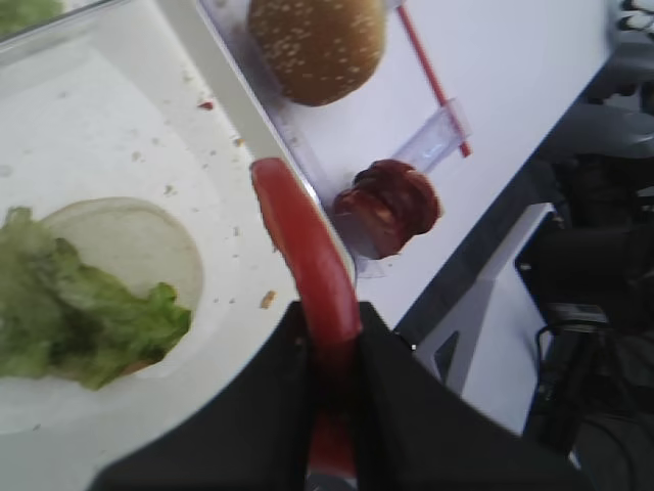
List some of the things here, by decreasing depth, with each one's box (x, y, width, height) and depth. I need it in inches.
- red stick: [398, 5, 74, 153], 18.0 in
- clear plastic tube: [393, 99, 76, 75], 17.2 in
- round white plate: [0, 1, 296, 490], 10.7 in
- green lettuce: [0, 208, 191, 182], 8.4 in

